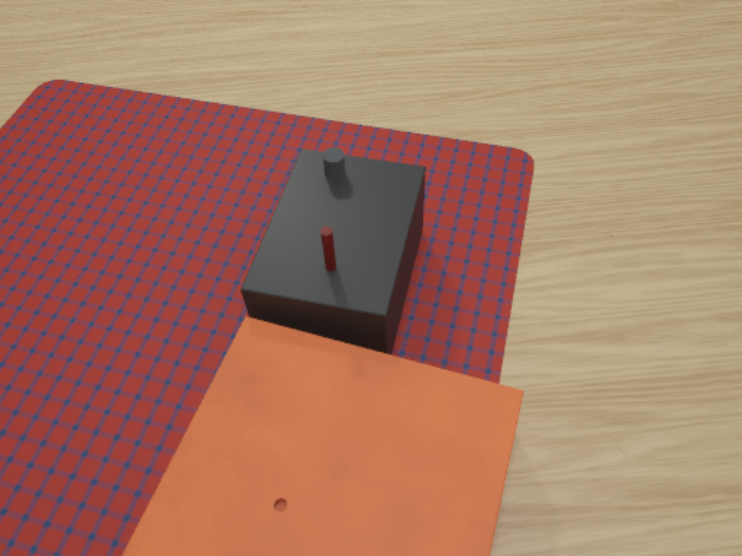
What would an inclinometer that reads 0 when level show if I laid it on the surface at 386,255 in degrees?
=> 0
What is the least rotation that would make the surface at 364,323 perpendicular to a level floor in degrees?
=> 0
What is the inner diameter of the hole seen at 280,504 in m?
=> 0.005
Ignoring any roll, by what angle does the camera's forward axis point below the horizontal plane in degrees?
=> 53
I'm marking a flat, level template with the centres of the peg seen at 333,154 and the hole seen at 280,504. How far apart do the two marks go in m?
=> 0.156
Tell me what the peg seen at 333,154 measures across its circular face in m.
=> 0.010
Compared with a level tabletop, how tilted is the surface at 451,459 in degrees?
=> 0
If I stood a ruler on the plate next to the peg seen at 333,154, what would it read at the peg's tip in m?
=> 0.012
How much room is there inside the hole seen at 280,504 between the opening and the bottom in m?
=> 0.004
